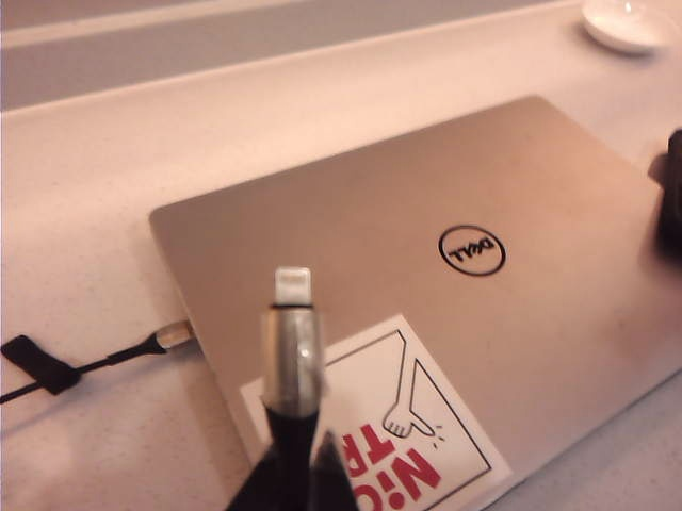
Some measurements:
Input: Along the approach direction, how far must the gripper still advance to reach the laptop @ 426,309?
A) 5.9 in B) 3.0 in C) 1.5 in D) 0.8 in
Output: A
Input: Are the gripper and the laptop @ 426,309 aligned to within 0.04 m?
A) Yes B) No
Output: B
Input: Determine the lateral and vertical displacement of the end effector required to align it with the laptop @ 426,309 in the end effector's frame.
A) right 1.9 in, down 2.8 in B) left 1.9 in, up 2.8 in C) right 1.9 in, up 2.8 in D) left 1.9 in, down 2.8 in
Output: A
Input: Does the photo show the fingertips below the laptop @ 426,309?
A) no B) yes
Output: B
